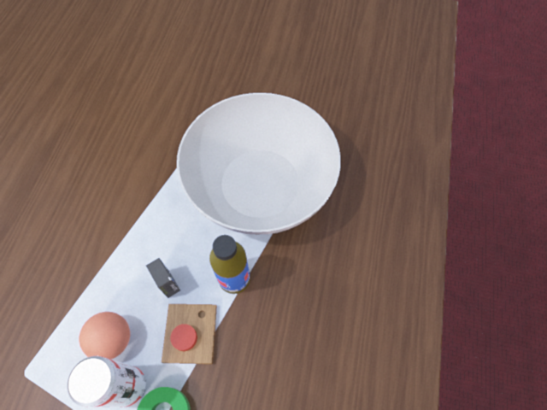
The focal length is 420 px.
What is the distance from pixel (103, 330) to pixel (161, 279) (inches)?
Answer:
4
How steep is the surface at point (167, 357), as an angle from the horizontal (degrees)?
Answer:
0
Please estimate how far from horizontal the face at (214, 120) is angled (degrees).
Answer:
68
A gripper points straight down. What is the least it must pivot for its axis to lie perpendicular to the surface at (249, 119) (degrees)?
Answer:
54
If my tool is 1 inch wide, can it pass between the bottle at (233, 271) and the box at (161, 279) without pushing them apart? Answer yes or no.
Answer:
yes
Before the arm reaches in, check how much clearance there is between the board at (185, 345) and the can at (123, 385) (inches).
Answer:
1
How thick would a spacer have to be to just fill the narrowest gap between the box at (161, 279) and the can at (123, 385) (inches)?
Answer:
4
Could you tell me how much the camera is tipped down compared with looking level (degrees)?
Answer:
64
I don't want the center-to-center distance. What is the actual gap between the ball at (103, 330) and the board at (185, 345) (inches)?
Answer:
2
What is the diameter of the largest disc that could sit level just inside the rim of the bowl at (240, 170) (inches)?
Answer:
10
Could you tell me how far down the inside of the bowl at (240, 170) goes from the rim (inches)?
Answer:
3
